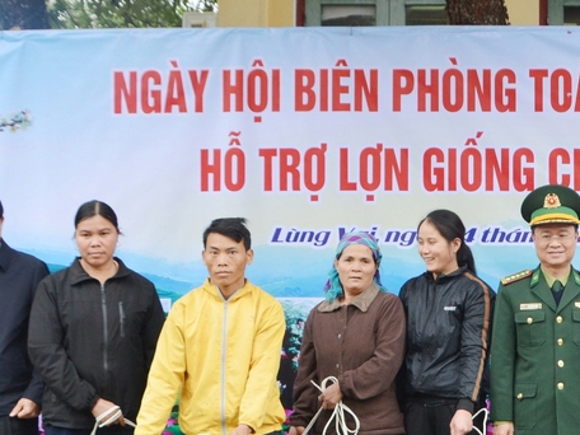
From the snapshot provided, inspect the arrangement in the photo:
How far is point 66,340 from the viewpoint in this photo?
4887 mm

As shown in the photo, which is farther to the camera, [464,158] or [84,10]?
[84,10]

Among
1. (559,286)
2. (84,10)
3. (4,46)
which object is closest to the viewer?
(559,286)

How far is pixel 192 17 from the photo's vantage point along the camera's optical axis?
22.6ft

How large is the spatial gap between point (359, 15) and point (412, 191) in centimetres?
320

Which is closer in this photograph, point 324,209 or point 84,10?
point 324,209

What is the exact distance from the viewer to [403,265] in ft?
17.8

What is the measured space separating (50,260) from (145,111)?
0.81 m

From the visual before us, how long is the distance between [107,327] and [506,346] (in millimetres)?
1617

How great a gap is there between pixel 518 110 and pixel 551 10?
10.2ft

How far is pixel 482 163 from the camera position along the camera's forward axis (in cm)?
541

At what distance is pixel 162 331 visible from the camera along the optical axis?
15.2 ft

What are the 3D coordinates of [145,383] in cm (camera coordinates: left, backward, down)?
(59, -496, 69)

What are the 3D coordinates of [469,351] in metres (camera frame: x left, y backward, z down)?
(-0.74, -4.84, 0.55)

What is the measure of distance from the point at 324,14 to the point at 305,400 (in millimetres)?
4044

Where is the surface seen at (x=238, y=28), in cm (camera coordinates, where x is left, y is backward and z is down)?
(23, -558, -86)

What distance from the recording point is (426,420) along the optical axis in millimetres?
4859

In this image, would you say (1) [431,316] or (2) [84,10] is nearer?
(1) [431,316]

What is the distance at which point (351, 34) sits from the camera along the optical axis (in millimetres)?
5501

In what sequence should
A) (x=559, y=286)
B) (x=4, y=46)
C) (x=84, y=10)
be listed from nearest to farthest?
1. (x=559, y=286)
2. (x=4, y=46)
3. (x=84, y=10)

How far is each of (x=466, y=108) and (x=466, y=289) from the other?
37.7 inches

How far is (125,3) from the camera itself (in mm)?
18318

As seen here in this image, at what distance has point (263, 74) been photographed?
5.58 metres
